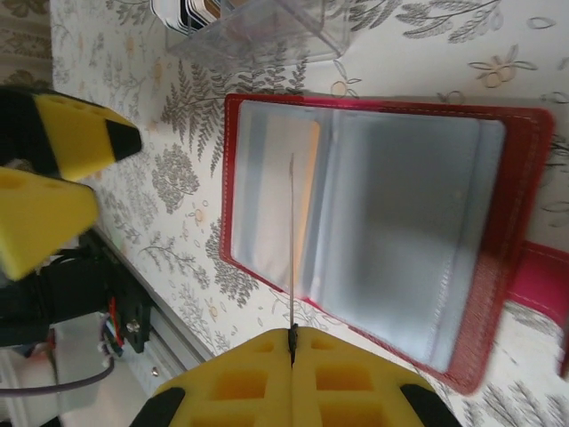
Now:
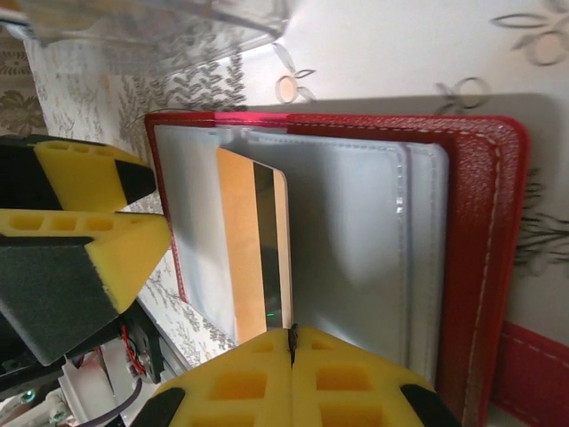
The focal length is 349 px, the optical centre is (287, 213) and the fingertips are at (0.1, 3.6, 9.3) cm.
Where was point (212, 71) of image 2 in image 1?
[277, 73]
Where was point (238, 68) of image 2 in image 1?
[301, 73]
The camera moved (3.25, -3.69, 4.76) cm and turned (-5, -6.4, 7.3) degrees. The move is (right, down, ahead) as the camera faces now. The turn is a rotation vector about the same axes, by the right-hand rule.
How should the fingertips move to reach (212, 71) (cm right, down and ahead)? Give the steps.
In image 1: (277, 73)
Lens distortion: small
Corrected for the turn = (277, 73) rotated by (5, 6.4, -7.3) degrees = (296, 36)
Shift in x = 296 - 212 = 84 px
Pixels from centre = 296 - 287 = 9 px
Depth = (focal length * move right - pixels from centre * move ahead) / shift = (349 * 3.25 - 9 * 4.76) / 84 = (1134.25 - 42.84) / 84 = 1091.41 / 84 = 13.0 cm
Right of the camera = (x - centre x) * depth / focal length = (212 - 287) * 13.0 / 349 = -2.8 cm
Down from the camera = (y - centre y) * depth / focal length = (71 - 213) * 13.0 / 349 = -5.3 cm
From the fingertips = (right, down, depth) - fingertips = (-2.8, -5.3, 13.0) - (0.1, 3.6, 9.3) = (-2.9, -8.9, 3.7) cm
Is that point where the fingertips would close? no
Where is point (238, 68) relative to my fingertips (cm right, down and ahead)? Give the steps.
In image 1: (301, 73)
Lens distortion: small
Corrected for the turn = (301, 73) rotated by (5, 6.4, -7.3) degrees = (321, 32)
Shift in x = 321 - 238 = 83 px
Pixels from centre = 321 - 287 = 34 px
Depth = (focal length * move right - pixels from centre * move ahead) / shift = (349 * 3.25 - 34 * 4.76) / 83 = (1134.25 - 161.84) / 83 = 972.41 / 83 = 11.7 cm
Right of the camera = (x - centre x) * depth / focal length = (238 - 287) * 11.7 / 349 = -1.6 cm
Down from the camera = (y - centre y) * depth / focal length = (68 - 213) * 11.7 / 349 = -4.9 cm
From the fingertips = (right, down, depth) - fingertips = (-1.6, -4.9, 11.7) - (0.1, 3.6, 9.3) = (-1.7, -8.5, 2.4) cm
Is that point where the fingertips would close? no
